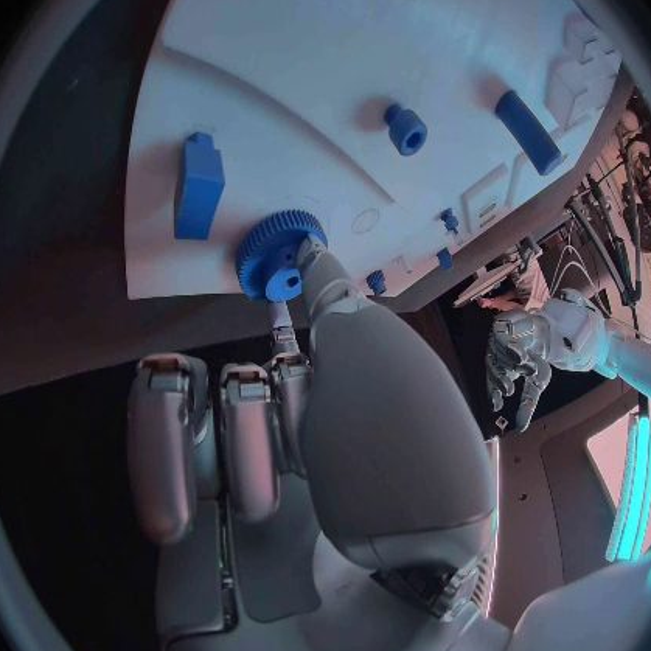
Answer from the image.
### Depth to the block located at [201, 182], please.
5.1 cm

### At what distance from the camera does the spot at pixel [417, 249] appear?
23.4 cm

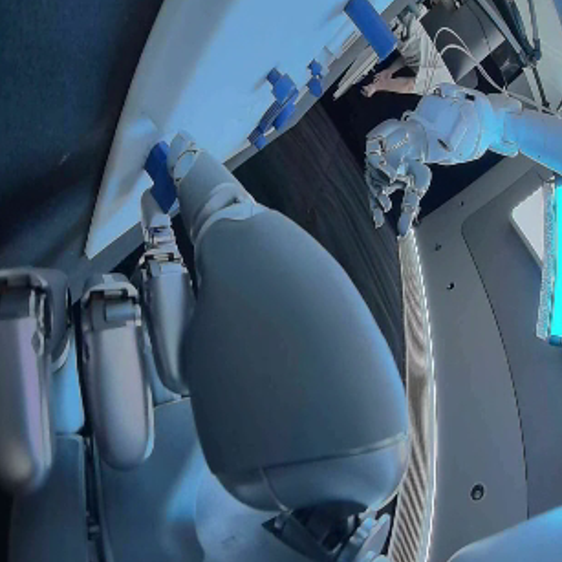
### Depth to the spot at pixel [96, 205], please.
10.7 cm

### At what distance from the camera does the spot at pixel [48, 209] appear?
7.2 cm

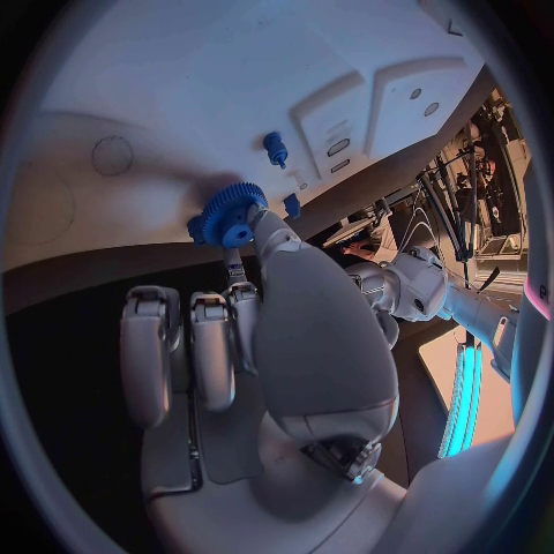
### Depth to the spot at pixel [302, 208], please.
27.3 cm

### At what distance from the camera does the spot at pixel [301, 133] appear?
9.8 cm

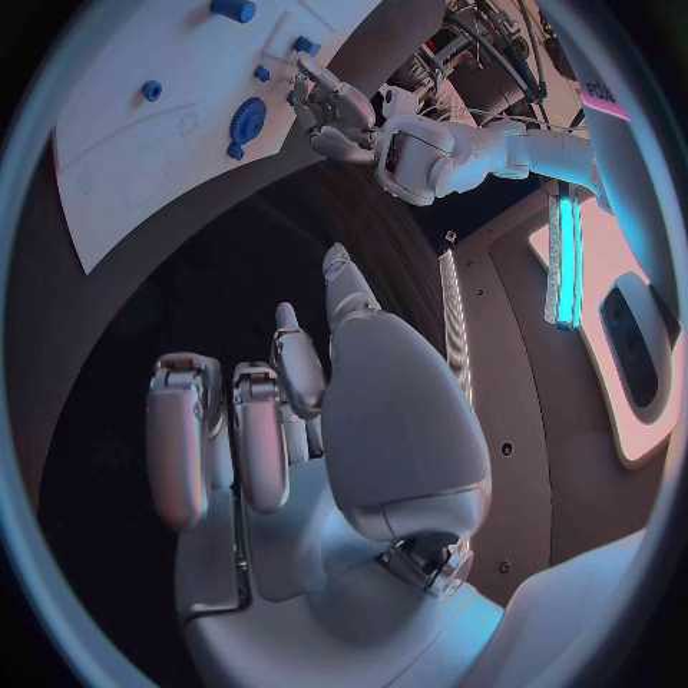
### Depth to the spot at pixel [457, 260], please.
240.3 cm

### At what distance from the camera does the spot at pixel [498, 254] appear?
175.8 cm

